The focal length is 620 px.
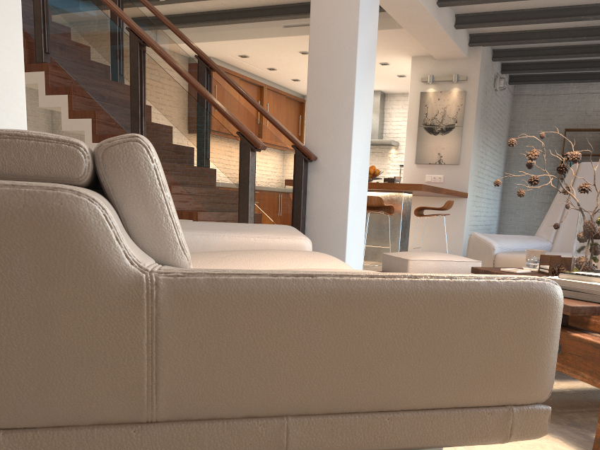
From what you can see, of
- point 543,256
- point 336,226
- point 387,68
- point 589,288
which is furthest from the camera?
point 387,68

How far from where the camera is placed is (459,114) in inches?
359

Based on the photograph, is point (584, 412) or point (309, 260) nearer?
point (584, 412)

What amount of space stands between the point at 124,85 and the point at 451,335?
15.2 ft

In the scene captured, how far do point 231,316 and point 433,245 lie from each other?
337 inches

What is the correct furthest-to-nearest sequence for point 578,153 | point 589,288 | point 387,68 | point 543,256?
point 387,68
point 543,256
point 578,153
point 589,288

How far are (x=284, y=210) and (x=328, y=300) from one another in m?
4.58

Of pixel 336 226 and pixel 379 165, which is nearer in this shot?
pixel 336 226

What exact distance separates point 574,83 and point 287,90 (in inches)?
207

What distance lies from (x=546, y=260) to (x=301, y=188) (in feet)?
9.81

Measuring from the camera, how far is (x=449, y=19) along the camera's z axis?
26.1 feet

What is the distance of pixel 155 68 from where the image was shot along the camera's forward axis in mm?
5077

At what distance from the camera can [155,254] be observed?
1.22 meters

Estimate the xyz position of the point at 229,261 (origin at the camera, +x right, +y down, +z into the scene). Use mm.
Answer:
(-263, 137, 2317)

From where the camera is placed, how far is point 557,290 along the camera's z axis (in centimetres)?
116

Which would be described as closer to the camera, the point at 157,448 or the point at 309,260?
the point at 157,448

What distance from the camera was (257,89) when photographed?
38.2 ft

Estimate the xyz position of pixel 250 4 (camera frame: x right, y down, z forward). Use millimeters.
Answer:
(-607, -2694, 8327)

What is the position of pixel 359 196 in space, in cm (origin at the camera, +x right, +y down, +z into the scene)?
(53, -25, 561)

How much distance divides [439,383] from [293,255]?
142 cm

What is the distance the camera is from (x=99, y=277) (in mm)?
947

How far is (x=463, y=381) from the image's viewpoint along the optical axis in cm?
110

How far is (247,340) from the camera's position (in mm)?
1004
